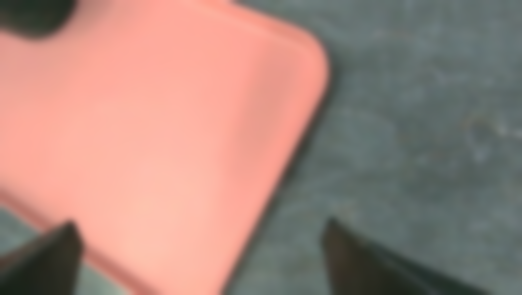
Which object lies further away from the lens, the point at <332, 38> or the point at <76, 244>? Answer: point at <332, 38>
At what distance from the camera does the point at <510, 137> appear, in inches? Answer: 10.9
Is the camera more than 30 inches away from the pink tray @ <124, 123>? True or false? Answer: False.
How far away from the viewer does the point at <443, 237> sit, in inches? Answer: 11.0
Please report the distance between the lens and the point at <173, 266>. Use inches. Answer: 12.1
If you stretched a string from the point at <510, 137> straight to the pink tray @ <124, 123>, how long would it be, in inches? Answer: 10.3
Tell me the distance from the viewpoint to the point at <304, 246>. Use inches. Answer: 11.6
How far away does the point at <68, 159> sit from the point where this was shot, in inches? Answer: 13.3
